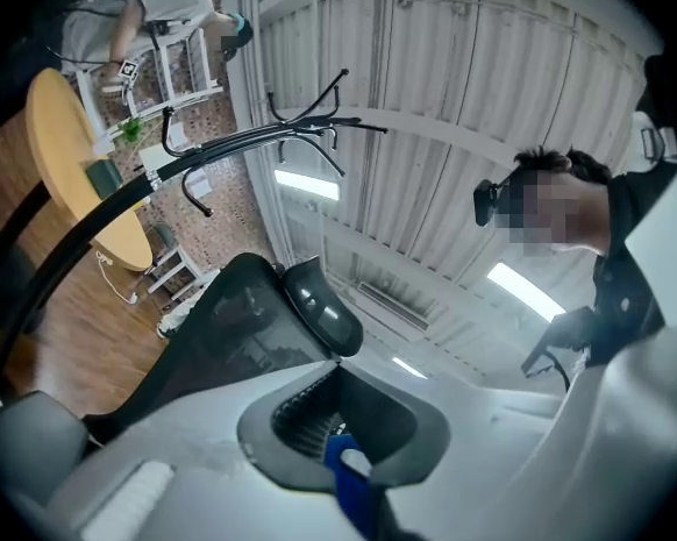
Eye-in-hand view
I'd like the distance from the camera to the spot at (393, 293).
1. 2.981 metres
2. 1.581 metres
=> 1. 2.981 metres
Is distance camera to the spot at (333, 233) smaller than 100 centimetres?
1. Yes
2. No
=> 2. No
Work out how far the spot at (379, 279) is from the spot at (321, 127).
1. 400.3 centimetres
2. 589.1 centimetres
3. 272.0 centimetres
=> 3. 272.0 centimetres
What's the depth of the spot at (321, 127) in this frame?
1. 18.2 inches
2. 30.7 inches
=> 1. 18.2 inches
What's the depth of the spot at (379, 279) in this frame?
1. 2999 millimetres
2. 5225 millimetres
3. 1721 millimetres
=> 1. 2999 millimetres
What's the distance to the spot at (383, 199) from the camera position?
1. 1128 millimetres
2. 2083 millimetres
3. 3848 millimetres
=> 2. 2083 millimetres
